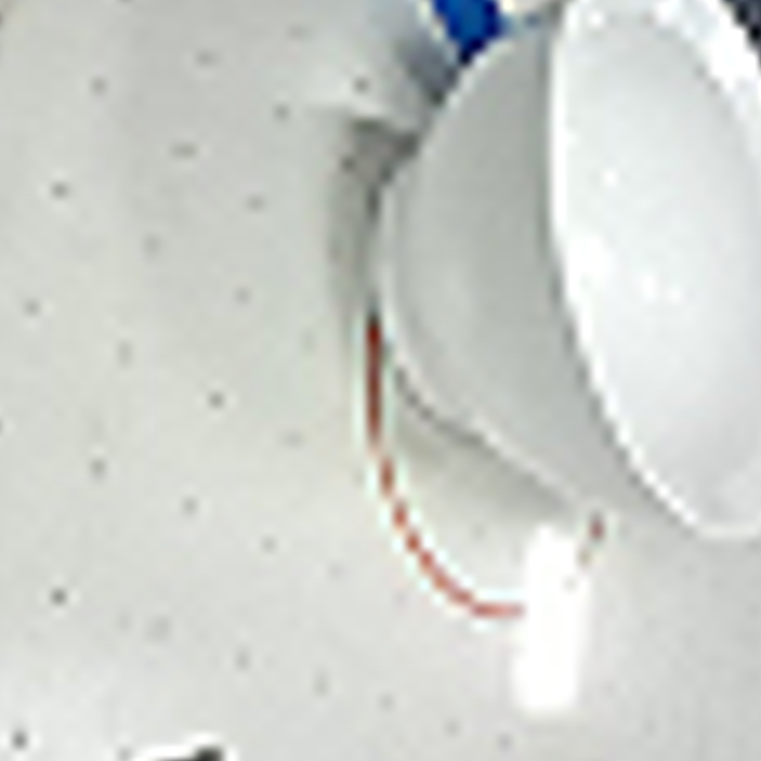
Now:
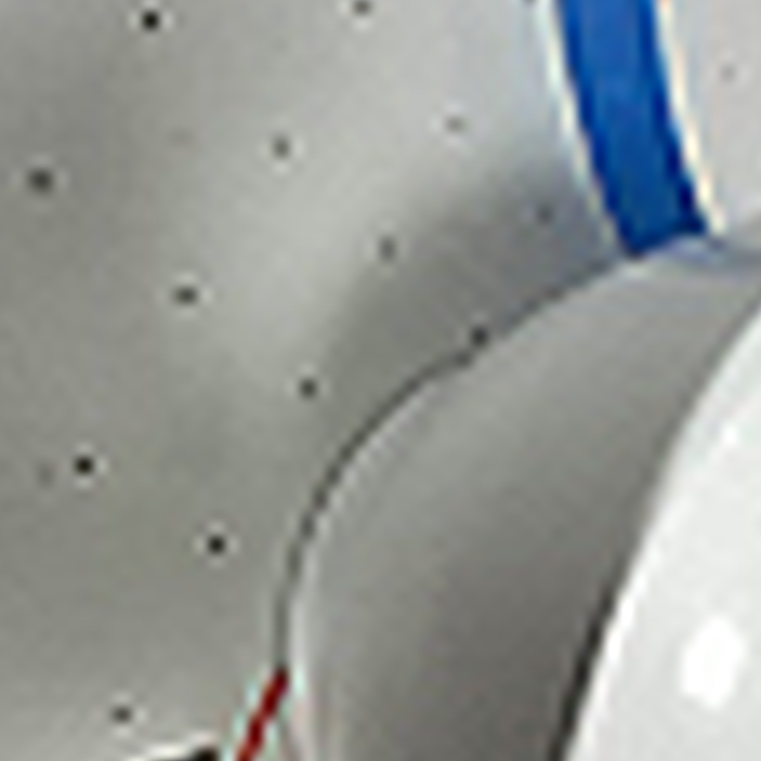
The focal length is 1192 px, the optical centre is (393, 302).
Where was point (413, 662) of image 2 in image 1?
[467, 206]
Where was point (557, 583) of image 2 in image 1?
[523, 130]
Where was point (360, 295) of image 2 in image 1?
[355, 113]
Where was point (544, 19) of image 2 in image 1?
out of view
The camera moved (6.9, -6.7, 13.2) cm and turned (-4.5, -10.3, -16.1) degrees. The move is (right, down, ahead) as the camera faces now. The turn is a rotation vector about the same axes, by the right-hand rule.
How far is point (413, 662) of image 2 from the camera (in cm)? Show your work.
In image 1: (467, 206)
Lens distortion: small
Without the rotation = (467, 206) rotated by (4.5, 10.3, 16.1) degrees = (724, 164)
Parallax in y = 164 - 662 = -498 px
Pixels from centre = 164 - 302 = -138 px
Depth = (focal length * move down - pixels from centre * move ahead) / parallax = (1192 * (-6.7) - (-138) * 13.2) / (-498) = (-7986.4 - (-1821.6)) / (-498) = -6164.8 / (-498) = 12.4 cm
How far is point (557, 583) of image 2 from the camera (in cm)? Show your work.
In image 1: (523, 130)
Lens distortion: small
Without the rotation = (523, 130) rotated by (4.5, 10.3, 16.1) degrees = (807, 102)
Parallax in y = 102 - 583 = -481 px
Pixels from centre = 102 - 302 = -200 px
Depth = (focal length * move down - pixels from centre * move ahead) / parallax = (1192 * (-6.7) - (-200) * 13.2) / (-481) = (-7986.4 - (-2640)) / (-481) = -5346.4 / (-481) = 11.1 cm
